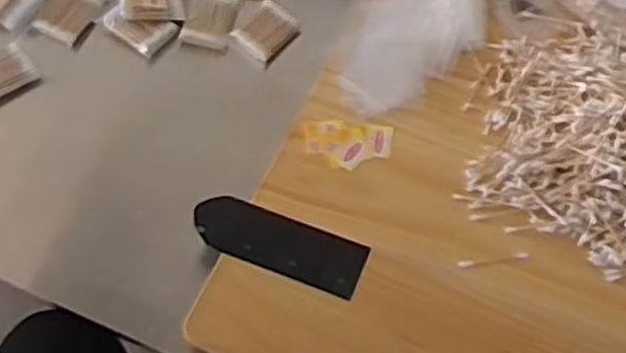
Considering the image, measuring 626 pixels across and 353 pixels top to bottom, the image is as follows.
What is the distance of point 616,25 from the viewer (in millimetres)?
817

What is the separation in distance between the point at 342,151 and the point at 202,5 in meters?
0.274

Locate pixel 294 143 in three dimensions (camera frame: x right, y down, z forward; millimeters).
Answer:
(-19, -35, 778)

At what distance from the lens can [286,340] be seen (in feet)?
2.264

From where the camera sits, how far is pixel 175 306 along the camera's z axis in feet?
2.608

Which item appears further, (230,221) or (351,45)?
(351,45)

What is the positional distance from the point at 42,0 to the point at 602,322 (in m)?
0.715

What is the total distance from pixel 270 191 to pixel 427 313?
20.0 cm

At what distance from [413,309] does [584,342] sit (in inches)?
6.58

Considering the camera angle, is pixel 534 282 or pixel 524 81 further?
pixel 524 81

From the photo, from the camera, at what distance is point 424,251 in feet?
2.394

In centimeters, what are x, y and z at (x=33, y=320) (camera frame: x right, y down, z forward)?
(-28.5, 14.7, 74.4)

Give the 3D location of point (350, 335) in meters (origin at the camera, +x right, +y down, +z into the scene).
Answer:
(0.036, 0.151, 0.692)

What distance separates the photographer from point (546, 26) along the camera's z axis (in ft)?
2.823

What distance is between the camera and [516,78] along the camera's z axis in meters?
0.815

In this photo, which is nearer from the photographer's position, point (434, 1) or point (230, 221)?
point (230, 221)

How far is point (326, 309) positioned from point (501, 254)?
187 mm

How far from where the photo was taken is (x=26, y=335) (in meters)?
0.738

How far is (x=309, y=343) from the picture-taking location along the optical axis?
27.17 inches

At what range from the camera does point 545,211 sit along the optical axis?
2.401 ft

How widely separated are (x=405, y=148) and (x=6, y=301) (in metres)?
0.724
